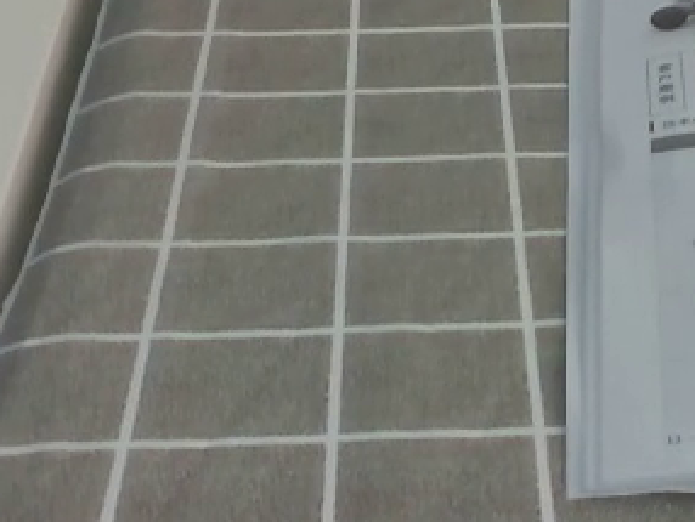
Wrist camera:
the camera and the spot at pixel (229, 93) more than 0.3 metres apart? Yes.
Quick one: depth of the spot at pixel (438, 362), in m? Depth: 0.373 metres.
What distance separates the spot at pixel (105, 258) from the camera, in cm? Its depth is about 42.2 centimetres.
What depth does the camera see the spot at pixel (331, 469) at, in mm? Close to 347 millimetres.
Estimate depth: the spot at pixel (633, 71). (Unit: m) I'd estimate 0.465 metres.
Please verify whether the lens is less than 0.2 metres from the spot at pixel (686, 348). No.
